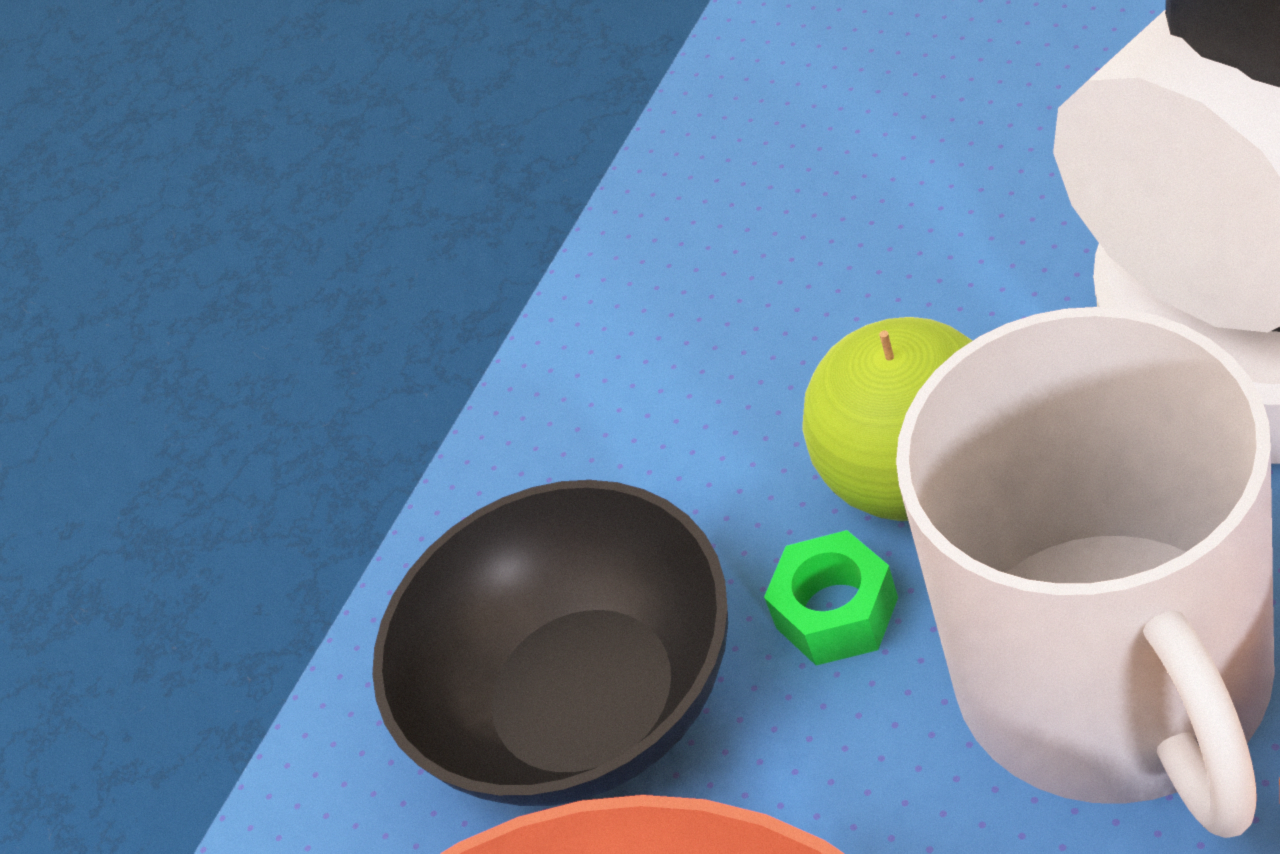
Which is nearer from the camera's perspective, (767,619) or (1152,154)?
(1152,154)

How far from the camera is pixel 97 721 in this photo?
1.59 metres

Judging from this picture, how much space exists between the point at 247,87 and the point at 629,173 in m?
1.55

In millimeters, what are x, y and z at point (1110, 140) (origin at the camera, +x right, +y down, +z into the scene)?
(124, -76, 482)

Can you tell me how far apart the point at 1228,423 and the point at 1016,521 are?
0.08 metres

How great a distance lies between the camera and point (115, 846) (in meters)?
1.50

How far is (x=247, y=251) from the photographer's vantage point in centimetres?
194.4

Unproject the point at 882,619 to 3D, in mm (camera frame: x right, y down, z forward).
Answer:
(70, 55, 525)

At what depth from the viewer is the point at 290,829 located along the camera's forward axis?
0.54 meters

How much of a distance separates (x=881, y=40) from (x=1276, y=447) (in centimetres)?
25.1

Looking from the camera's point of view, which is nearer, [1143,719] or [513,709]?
[1143,719]

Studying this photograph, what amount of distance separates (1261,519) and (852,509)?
16.1 cm

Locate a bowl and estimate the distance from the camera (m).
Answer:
[552,643], 0.554 m

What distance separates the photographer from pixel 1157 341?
45.1cm

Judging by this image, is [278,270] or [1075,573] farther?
[278,270]

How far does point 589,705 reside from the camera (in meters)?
0.54

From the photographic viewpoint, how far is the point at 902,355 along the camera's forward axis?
1.704 feet

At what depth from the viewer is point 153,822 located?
4.935 ft
